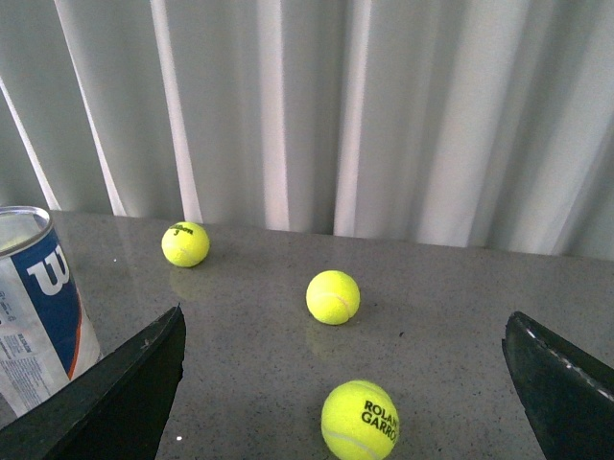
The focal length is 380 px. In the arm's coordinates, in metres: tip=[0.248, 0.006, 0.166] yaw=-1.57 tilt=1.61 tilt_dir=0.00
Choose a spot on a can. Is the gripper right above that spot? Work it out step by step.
Can: at (31, 291)
Going straight down, the gripper lands: below the picture
Error right in the picture ≈ -0.186 m
Error up in the picture ≈ 0.119 m
Picture right, in the arm's axes = (cos(yaw), sin(yaw)) = (cos(-1.57), sin(-1.57)) = (0.001, -1.000)
Picture up, in the arm's axes = (-sin(yaw), cos(yaw)) = (1.000, 0.001)
Move = error right * picture right + error up * picture up = -0.186 * (0.001, -1.000) + 0.119 * (1.000, 0.001) = (0.119, 0.186) m
Goal = tip + move = (0.248, 0.006) + (0.119, 0.186) = (0.367, 0.192) m
Distance to move = sqrt(0.119^2 + 0.186^2) = 0.221 m
Lined up (within 0.02 m)? 0.221 >= 0.02, so no
